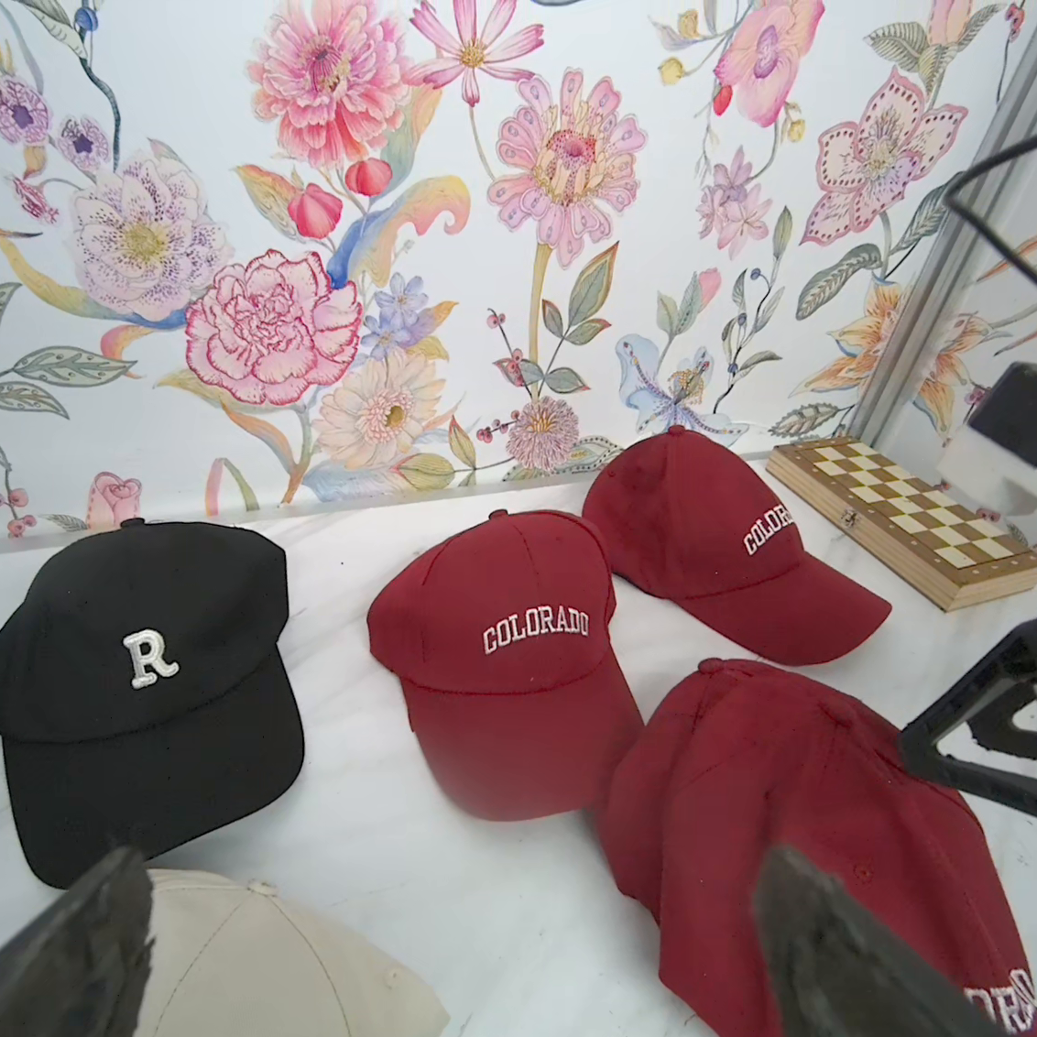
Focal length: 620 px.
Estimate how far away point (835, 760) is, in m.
0.288
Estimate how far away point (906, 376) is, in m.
0.783
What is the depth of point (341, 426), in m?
0.622
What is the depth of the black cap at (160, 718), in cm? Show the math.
True span ≈ 19.6 cm
Endpoints: (82, 539), (209, 830)
Span in pixels = sqrt((209 - 82)^2 + (830 - 539)^2) = 318 px
Depth = focal length * true span / span in pixels = 620 * 19.6 / 318 = 38.2 cm
